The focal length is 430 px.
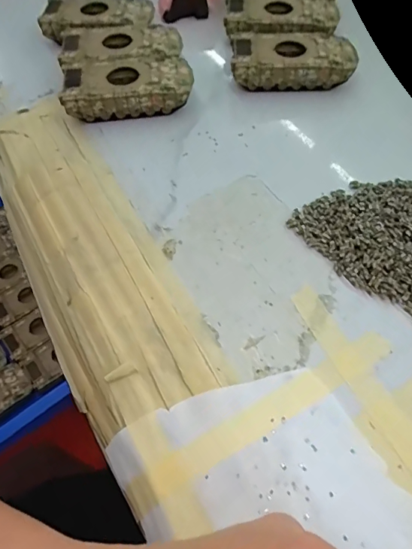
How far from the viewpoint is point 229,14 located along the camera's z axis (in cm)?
37.0

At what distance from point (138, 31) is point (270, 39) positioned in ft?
0.360

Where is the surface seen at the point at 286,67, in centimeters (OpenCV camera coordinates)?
(6.1, -15.6, 32.6)

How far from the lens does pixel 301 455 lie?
0.199 meters

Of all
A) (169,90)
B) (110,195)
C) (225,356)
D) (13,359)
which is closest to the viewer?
(225,356)

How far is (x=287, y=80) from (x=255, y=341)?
8.53 inches

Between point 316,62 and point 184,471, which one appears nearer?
point 184,471

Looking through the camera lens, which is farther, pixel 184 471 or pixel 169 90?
pixel 169 90

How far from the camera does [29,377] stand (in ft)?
1.679

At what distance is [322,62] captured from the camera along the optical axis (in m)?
0.328

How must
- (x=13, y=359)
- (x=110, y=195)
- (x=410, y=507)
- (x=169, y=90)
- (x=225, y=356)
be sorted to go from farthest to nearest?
(x=13, y=359), (x=169, y=90), (x=110, y=195), (x=225, y=356), (x=410, y=507)

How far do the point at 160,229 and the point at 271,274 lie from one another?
7.6 centimetres

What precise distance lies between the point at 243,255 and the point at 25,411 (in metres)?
0.315

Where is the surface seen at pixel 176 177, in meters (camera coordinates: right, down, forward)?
(-0.021, -0.067, 0.301)

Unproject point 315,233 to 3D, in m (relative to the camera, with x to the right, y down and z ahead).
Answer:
(0.067, -0.025, 0.265)

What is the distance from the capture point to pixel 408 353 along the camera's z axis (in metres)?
0.225

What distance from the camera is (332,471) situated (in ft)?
0.642

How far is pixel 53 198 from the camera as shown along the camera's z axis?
283 mm

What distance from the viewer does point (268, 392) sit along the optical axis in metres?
0.216

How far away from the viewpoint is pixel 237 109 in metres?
0.341

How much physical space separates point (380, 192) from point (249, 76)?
0.462 ft

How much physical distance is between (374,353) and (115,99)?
245mm
